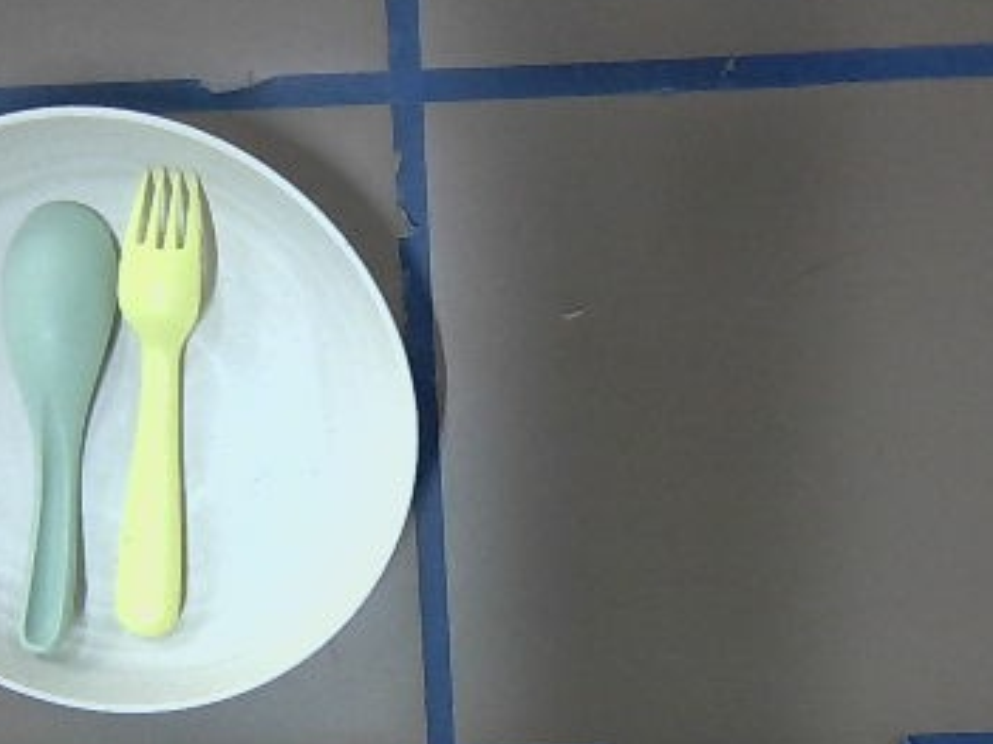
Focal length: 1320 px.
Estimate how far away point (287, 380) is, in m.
0.440
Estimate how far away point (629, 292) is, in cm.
43.0
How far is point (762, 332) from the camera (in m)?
0.433
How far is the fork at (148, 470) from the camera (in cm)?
44.4
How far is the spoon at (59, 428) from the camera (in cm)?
44.3
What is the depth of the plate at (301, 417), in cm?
44.0
